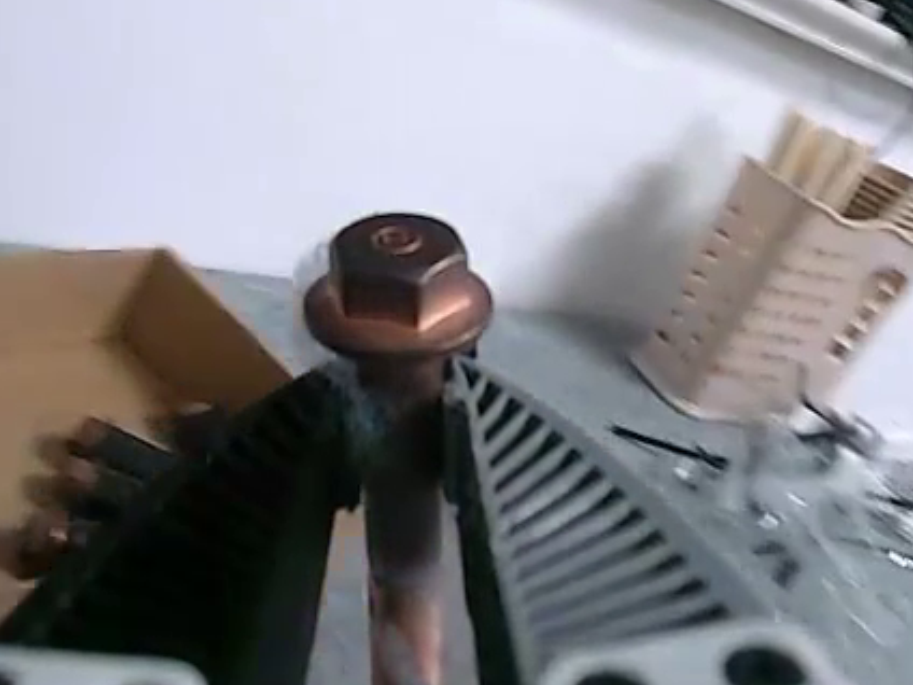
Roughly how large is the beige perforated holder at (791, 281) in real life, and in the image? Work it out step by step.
Physical size ≈ 18.8 cm
Opposite edges: (717, 416), (867, 159)
Size in pixels = sqrt((867 - 717)^2 + (416 - 159)^2) = 298 px
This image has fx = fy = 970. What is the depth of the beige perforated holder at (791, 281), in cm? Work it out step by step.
Distance = focal length * physical size / size in pixels = 970 * 18.8 / 298 = 61.2 cm
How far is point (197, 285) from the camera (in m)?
0.407
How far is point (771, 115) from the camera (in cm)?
68.0
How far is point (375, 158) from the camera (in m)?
0.552
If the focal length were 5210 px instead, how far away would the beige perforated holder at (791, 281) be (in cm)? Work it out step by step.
Distance = focal length * physical size / size in pixels = 5210 * 18.8 / 298 = 328.7 cm
